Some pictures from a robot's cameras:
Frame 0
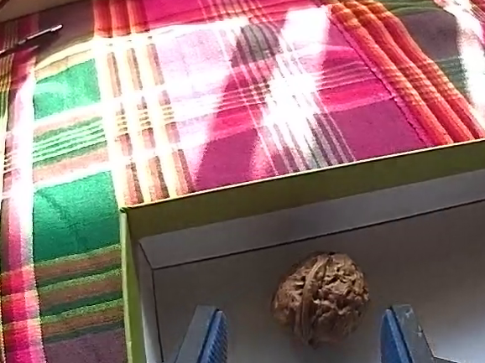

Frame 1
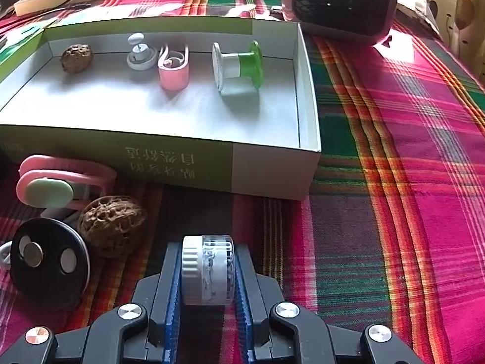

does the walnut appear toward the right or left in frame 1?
left
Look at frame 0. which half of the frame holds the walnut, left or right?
right
